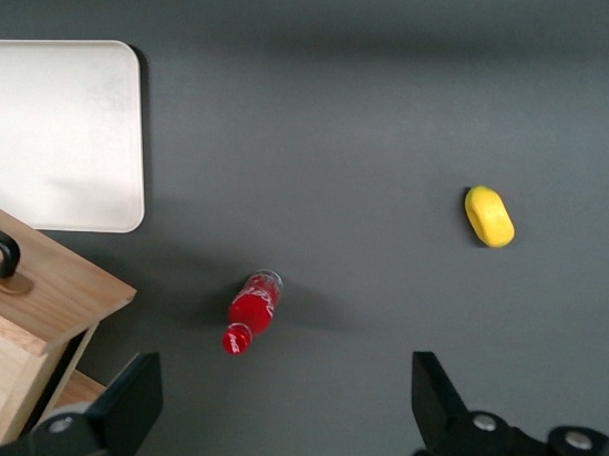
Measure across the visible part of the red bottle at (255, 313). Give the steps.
True size ~ 4.9 cm
Edges: (233, 303), (270, 321)
Apparent size = sqrt((270 - 233)**2 + (321 - 303)**2) = 41 px
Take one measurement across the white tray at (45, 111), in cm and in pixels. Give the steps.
True size ~ 26.9 cm
Edges: (46, 41), (46, 228)
Apparent size = 228 - 41 = 187 px
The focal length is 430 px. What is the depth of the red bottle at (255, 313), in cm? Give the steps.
Depth = focal length * true size / apparent size = 430 * 4.9 / 41 = 51.4 cm
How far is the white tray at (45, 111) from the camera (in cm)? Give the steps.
Depth = focal length * true size / apparent size = 430 * 26.9 / 187 = 61.9 cm
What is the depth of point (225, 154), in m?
0.603
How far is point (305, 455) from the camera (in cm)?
66.7
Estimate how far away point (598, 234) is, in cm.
58.7
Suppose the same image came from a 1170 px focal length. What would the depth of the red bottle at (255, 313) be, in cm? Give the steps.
Depth = focal length * true size / apparent size = 1170 * 4.9 / 41 = 139.8 cm
